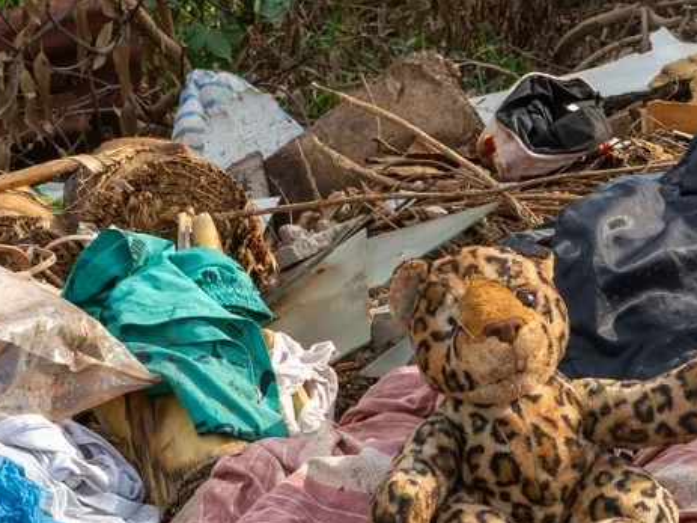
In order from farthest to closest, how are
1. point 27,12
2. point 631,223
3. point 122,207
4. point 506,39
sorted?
point 506,39 > point 27,12 > point 122,207 > point 631,223

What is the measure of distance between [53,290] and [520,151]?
56.8 inches

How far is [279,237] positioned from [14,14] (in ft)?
5.28

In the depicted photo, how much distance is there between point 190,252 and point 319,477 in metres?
1.16

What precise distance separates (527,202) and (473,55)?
3.17 meters

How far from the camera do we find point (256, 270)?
414 cm

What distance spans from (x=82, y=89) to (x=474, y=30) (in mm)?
2347

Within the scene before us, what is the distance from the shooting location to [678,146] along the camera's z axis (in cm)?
448

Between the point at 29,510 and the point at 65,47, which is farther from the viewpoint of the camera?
the point at 65,47

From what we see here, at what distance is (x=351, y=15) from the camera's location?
7690 millimetres

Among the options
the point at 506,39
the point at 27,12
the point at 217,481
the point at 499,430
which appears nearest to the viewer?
the point at 499,430

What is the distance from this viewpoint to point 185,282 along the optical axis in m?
3.59

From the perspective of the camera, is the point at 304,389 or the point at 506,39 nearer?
the point at 304,389

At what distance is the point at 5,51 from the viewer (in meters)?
5.24

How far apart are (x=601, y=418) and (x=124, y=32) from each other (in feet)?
10.2

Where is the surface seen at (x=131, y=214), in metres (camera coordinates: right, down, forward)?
(-0.54, -0.12, 4.12)

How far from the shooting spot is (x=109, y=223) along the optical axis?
4127mm

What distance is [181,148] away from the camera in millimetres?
4301

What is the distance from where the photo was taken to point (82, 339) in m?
3.26

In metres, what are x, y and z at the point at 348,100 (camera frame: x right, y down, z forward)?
(0.00, -0.47, 4.76)

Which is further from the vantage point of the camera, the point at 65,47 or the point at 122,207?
the point at 65,47

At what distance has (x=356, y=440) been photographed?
2896 millimetres

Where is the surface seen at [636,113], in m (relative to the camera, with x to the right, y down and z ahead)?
(0.88, -0.45, 4.93)
